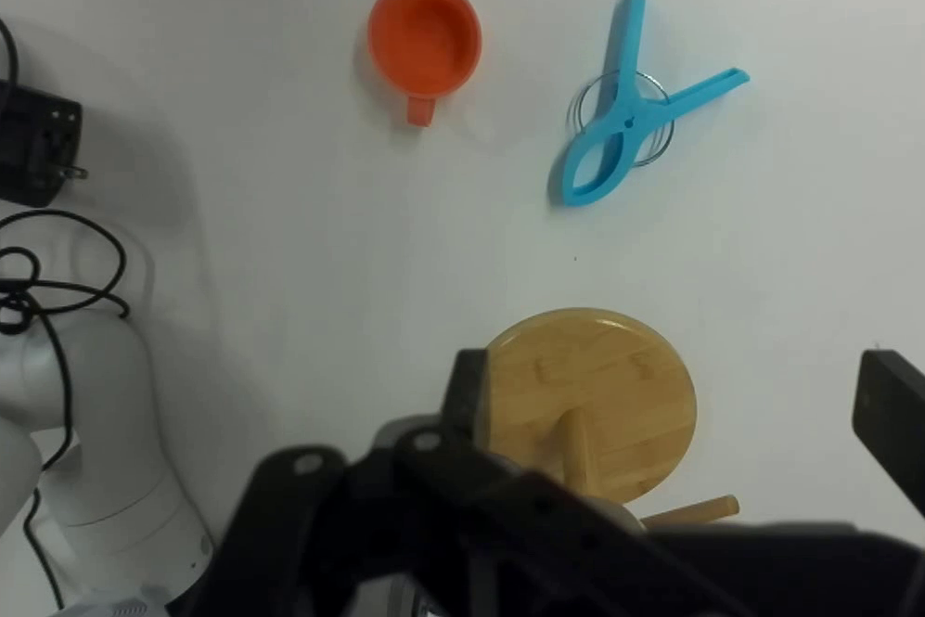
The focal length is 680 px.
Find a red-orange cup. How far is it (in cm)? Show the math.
Position in the image: (423, 37)
Edge pixels: (378, 74), (476, 16)
Apparent span = sqrt((476 - 378)^2 + (74 - 16)^2) = 114 px
Physical span: about 6.0 cm
Distance from the camera = focal length * physical span / apparent span = 680 * 6.0 / 114 = 35.8 cm
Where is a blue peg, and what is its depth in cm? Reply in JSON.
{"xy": [630, 124], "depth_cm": 38.8}
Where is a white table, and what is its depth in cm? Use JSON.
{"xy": [805, 246], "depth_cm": 42.9}
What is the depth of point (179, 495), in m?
0.49
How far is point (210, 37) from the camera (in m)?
0.39
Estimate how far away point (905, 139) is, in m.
0.40
